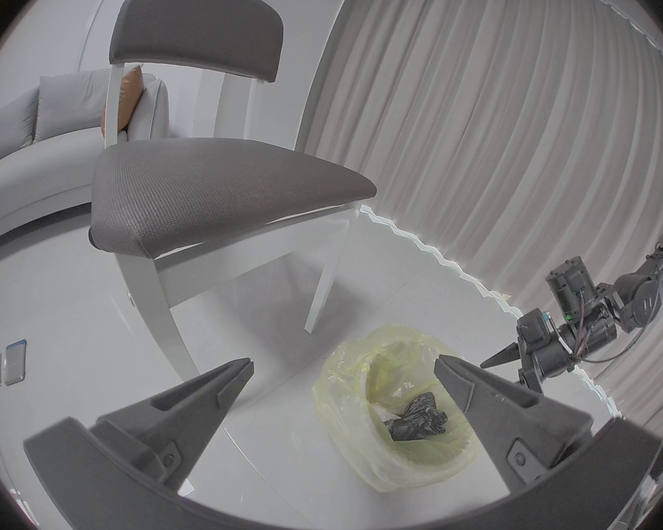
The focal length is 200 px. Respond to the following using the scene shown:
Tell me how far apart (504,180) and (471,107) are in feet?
1.79

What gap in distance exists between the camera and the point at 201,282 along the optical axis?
15.8 cm

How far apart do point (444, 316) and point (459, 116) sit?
1.28m

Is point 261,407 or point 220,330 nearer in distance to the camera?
point 261,407

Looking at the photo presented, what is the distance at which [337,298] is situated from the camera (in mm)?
729

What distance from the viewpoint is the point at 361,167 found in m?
1.60

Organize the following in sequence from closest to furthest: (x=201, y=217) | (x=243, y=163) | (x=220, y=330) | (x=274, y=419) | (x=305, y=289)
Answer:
(x=201, y=217) → (x=243, y=163) → (x=274, y=419) → (x=220, y=330) → (x=305, y=289)

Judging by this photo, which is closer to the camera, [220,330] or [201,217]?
[201,217]

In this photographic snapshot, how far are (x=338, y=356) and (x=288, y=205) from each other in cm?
23.6

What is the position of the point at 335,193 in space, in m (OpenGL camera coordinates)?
(0.005, 0.087, -0.234)

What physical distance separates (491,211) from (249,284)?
143.4 centimetres

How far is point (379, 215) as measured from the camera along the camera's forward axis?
159.8 centimetres

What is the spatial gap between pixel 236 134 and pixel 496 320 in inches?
93.01

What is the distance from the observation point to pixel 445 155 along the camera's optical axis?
1136mm

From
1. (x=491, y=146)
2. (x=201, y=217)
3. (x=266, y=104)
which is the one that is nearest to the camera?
(x=201, y=217)

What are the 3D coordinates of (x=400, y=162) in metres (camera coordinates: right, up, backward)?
(0.506, 0.757, -1.316)

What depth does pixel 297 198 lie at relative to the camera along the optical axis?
180 mm

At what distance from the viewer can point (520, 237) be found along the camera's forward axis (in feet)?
3.08

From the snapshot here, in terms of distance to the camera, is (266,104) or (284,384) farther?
(266,104)

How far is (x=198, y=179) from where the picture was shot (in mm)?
137

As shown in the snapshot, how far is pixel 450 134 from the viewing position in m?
1.05

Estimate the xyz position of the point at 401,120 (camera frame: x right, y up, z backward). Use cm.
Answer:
(52.6, 110.3, -125.6)

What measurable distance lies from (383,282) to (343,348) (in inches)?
24.69
